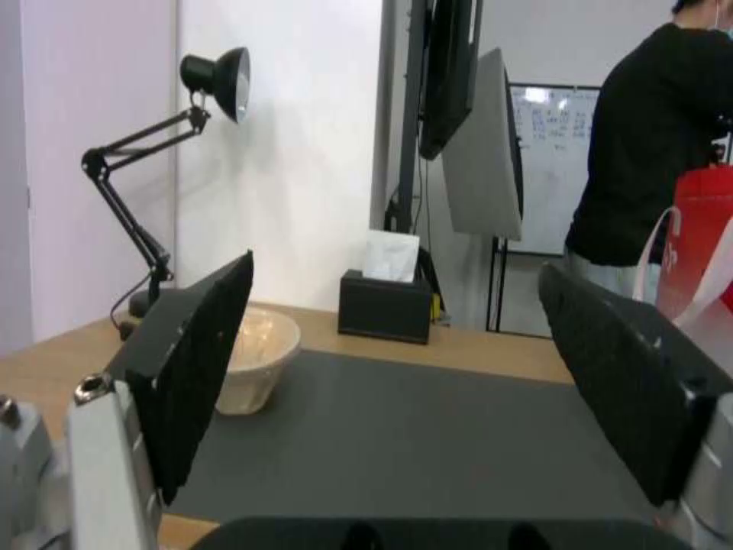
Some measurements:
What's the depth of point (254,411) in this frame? Roughly 480 mm.
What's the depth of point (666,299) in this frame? Roughly 508 mm.
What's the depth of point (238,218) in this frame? Roughly 981 mm.
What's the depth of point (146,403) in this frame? Roughly 81 mm.
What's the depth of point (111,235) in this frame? Roughly 986 mm.
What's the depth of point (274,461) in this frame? Roughly 400 mm.
